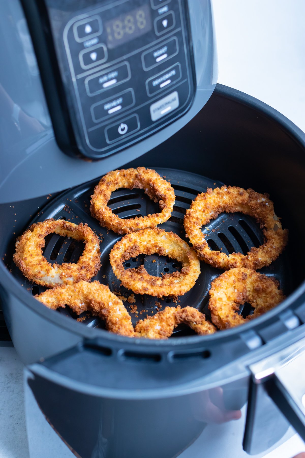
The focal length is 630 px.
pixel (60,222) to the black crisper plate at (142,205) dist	8cm
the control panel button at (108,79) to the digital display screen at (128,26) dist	3cm
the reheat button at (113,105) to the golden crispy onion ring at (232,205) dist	22cm
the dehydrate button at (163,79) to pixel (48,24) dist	7cm
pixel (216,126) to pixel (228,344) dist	24cm
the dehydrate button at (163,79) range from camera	36cm
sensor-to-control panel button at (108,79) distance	34cm
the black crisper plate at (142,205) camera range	56cm
